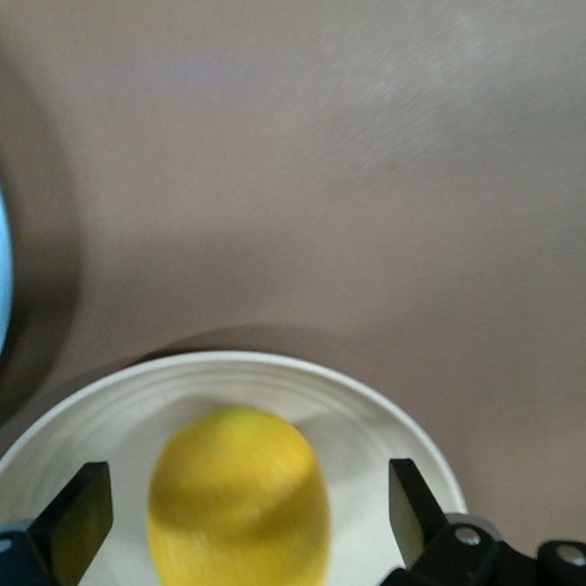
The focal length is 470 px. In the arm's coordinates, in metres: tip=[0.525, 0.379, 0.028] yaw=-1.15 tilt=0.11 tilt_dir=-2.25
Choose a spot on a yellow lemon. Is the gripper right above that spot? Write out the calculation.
Yellow lemon: pixel (241, 493)
Going straight down, the gripper lands at: (251, 466)
Offset right in the picture ≈ -0.004 m
Offset up in the picture ≈ -0.004 m
Picture right, in the arm's axes = (cos(yaw), sin(yaw)) = (cos(-1.15), sin(-1.15)) = (0.408, -0.913)
Picture up, in the arm's axes = (-sin(yaw), cos(yaw)) = (0.913, 0.408)
Move = offset right · picture right + offset up · picture up = -0.004 · (0.408, -0.913) + (-0.004) · (0.913, 0.408) = (-0.005, 0.002) m
New position = tip + move = (0.525, 0.379) + (-0.005, 0.002) = (0.520, 0.381) m
Length of the move = √((-0.005)² + 0.002²) = 0.005 m
Lined up (within 0.02 m)? 0.005 < 0.02, so yes
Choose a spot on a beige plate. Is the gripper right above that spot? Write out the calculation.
Beige plate: pixel (377, 421)
Going straight down, the gripper lands at: (251, 466)
Offset right in the picture ≈ 0.049 m
Offset up in the picture ≈ 0.005 m
Picture right, in the arm's axes = (cos(yaw), sin(yaw)) = (cos(-1.15), sin(-1.15)) = (0.408, -0.913)
Picture up, in the arm's axes = (-sin(yaw), cos(yaw)) = (0.913, 0.408)
Move = offset right · picture right + offset up · picture up = 0.049 · (0.408, -0.913) + 0.005 · (0.913, 0.408) = (0.025, -0.043) m
New position = tip + move = (0.525, 0.379) + (0.025, -0.043) = (0.550, 0.336) m
Length of the move = √(0.025² + (-0.043)²) = 0.050 m
Lined up (within 0.02 m)? 0.050 ≥ 0.02, so no
